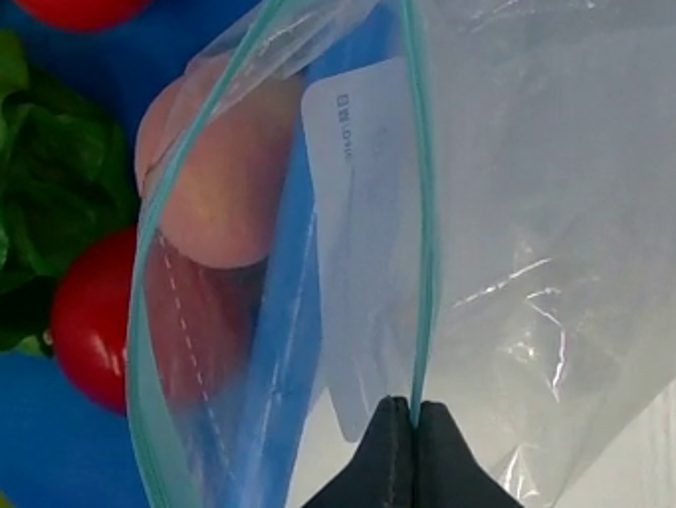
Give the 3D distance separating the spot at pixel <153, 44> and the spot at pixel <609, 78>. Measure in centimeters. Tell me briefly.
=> I get 18.9 cm.
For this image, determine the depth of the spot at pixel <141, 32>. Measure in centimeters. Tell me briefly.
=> 34.6 cm, roughly.
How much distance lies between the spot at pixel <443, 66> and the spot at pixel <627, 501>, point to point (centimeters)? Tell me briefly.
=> It's about 19.3 cm.
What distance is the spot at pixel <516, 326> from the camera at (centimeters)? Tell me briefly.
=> Around 30.8 cm.
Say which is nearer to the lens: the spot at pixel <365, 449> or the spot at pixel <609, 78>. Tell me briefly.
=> The spot at pixel <365, 449>, by the look of it.
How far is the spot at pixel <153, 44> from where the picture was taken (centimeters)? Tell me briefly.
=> I'd say 34.6 cm.
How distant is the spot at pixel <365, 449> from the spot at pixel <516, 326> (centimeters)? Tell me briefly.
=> I get 20.7 cm.
